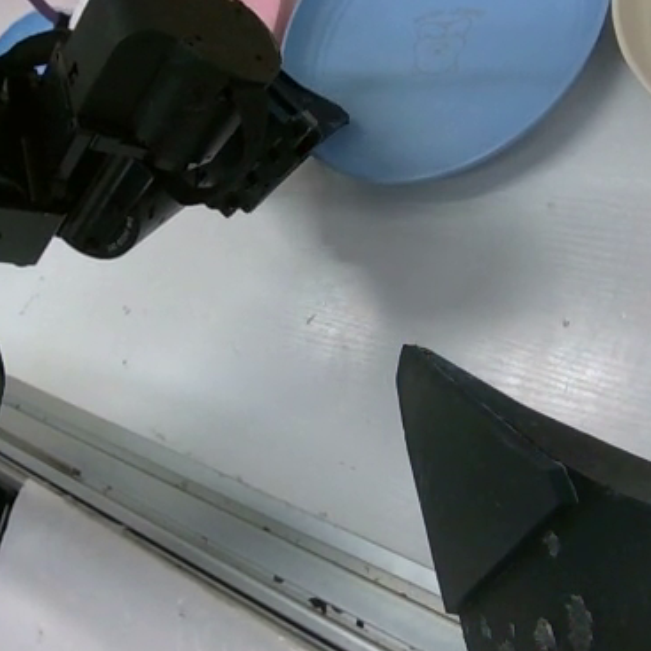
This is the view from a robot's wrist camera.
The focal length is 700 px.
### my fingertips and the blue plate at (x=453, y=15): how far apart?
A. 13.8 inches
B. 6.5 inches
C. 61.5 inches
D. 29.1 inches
A.

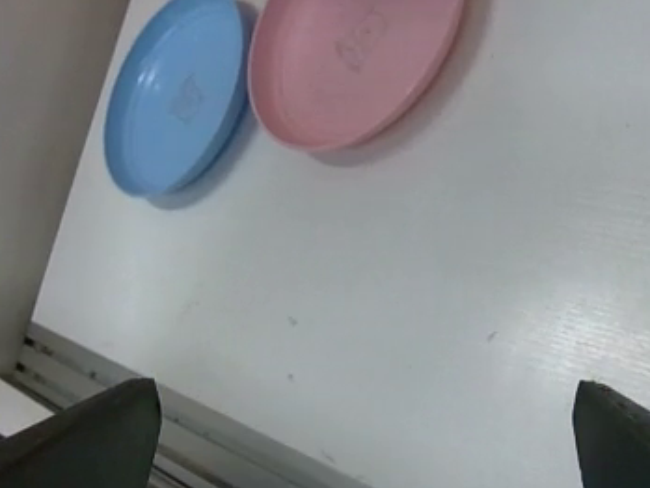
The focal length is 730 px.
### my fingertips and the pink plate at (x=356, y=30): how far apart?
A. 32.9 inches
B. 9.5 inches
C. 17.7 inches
C.

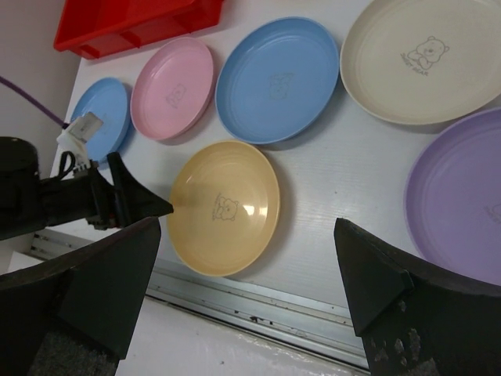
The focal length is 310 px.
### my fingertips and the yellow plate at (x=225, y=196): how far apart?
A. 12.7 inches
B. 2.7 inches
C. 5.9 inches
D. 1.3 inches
A.

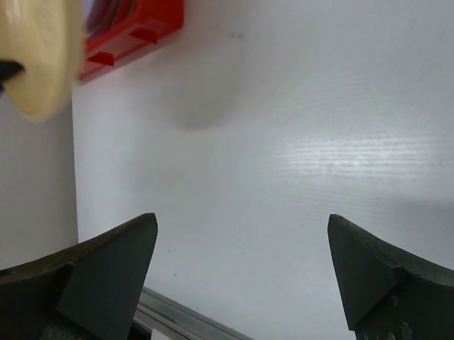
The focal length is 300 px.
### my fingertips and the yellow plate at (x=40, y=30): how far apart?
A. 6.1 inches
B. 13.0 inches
B.

